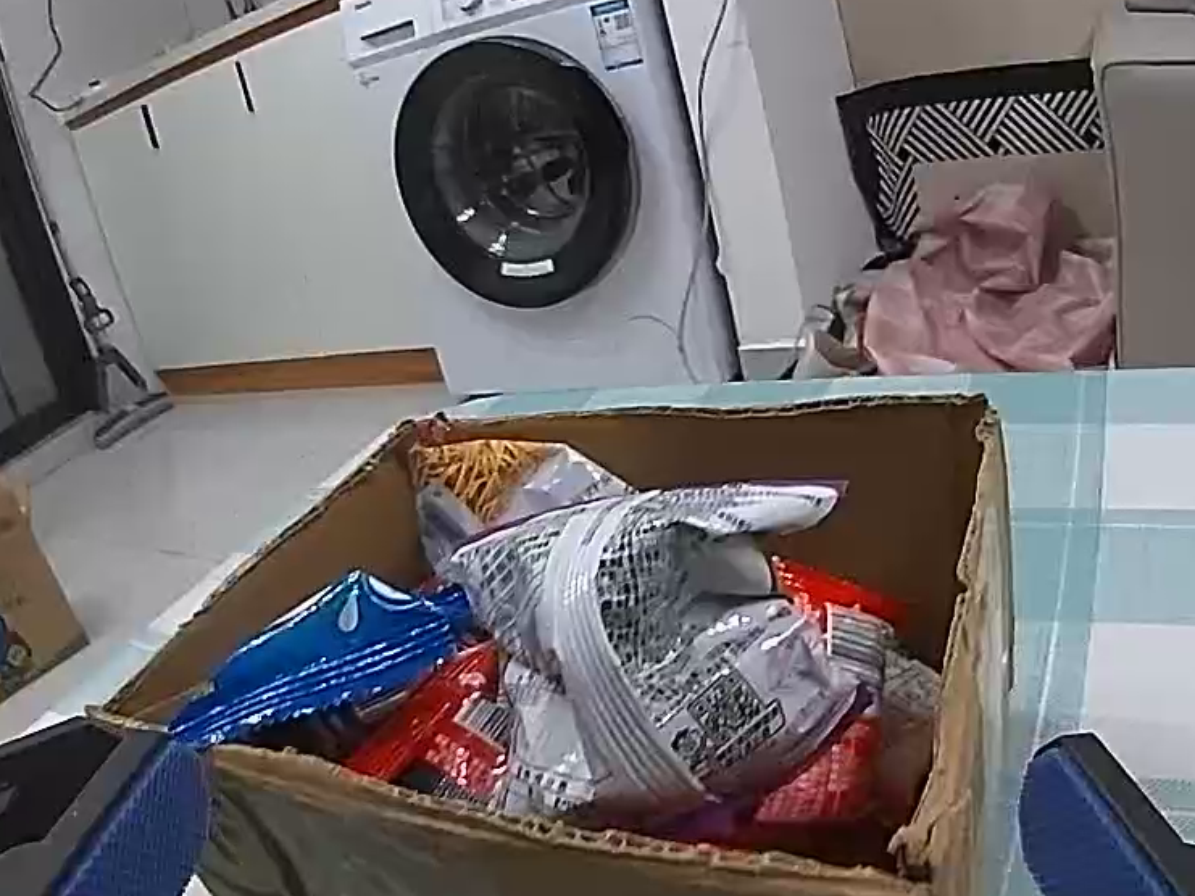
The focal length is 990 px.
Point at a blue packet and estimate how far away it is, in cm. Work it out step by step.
Position in the image: (339, 659)
Edge pixels: (275, 623), (368, 723)
Apparent size = √((368 - 275)² + (723 - 623)²) = 137 px
Real size ≈ 3.3 cm
Depth = focal length × real size / apparent size = 990 × 3.3 / 137 = 23.8 cm
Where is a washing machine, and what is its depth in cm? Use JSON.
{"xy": [545, 165], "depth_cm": 208.9}
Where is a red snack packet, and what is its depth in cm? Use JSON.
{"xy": [447, 738], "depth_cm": 23.1}
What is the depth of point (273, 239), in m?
2.590
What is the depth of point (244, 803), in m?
0.211
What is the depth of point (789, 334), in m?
2.083
